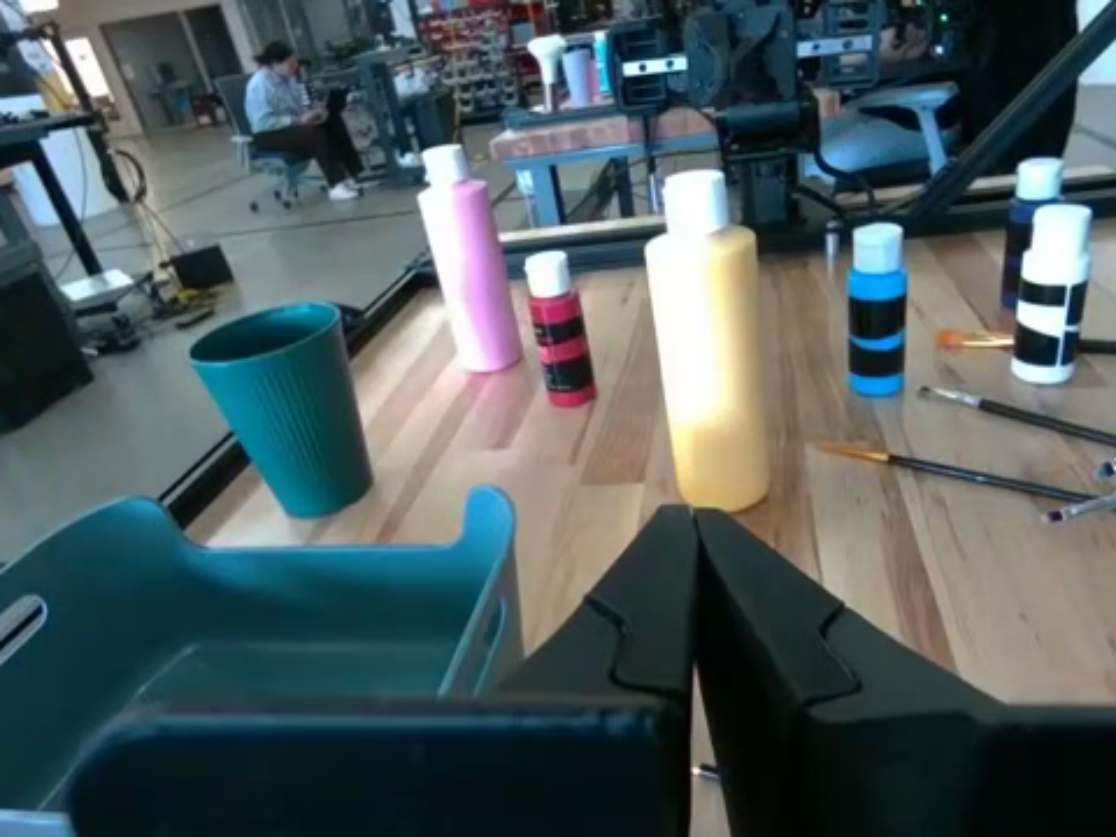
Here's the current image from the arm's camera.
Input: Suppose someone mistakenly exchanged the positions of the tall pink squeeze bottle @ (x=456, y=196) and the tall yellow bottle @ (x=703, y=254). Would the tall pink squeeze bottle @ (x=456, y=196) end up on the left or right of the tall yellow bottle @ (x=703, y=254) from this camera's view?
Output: Right
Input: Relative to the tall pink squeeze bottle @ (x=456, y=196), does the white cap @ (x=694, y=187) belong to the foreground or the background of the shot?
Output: The foreground
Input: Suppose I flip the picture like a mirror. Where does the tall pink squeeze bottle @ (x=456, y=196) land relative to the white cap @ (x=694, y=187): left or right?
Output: Right
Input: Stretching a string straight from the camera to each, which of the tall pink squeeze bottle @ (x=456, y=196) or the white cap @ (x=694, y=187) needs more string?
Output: The tall pink squeeze bottle
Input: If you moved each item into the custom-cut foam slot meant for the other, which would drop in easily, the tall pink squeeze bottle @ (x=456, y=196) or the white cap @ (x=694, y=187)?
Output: The white cap
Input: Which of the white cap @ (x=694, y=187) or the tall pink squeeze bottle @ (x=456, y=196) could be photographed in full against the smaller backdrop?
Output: The white cap
